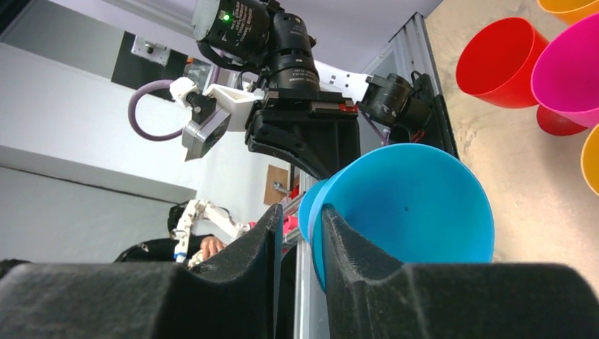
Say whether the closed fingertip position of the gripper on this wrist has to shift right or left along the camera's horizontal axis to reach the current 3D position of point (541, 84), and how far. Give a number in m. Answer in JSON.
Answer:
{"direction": "right", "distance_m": 0.216}

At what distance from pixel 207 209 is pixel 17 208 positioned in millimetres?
2358

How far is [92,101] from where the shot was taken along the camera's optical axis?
265.1 centimetres

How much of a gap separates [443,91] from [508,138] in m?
0.18

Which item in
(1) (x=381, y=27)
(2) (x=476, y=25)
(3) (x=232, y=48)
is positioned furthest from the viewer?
(1) (x=381, y=27)

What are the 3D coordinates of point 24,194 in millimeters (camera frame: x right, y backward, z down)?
(-2325, -2508, 166)

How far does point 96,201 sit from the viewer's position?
2.71 metres

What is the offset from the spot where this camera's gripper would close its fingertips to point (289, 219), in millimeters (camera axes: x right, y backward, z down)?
(-50, -887, 136)

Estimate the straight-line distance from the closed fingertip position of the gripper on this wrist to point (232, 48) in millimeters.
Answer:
204

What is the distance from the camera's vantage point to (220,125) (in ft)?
0.91

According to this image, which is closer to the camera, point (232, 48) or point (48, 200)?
point (232, 48)

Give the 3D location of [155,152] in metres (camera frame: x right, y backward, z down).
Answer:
(-1.341, -2.724, -0.193)

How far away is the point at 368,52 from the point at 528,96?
1.875ft

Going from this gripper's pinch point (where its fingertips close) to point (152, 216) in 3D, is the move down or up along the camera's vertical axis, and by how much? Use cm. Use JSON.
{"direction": "down", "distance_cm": 37.7}

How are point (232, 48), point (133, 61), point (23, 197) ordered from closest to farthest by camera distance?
point (232, 48)
point (133, 61)
point (23, 197)

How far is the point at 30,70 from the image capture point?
2532 mm

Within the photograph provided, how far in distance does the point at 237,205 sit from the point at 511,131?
2.62 meters

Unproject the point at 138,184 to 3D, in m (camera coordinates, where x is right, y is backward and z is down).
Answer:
(-1.484, -2.718, 0.090)

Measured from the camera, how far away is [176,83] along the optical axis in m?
0.26

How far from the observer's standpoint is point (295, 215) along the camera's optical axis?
1.03 meters

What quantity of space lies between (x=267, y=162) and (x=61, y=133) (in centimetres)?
177.6

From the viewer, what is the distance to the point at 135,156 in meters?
2.65

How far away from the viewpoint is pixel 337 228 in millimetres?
104

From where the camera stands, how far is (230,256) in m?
0.08

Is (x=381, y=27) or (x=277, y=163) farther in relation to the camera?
(x=277, y=163)

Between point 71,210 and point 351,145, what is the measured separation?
10.191 ft

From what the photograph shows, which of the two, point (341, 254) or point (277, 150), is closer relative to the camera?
point (341, 254)
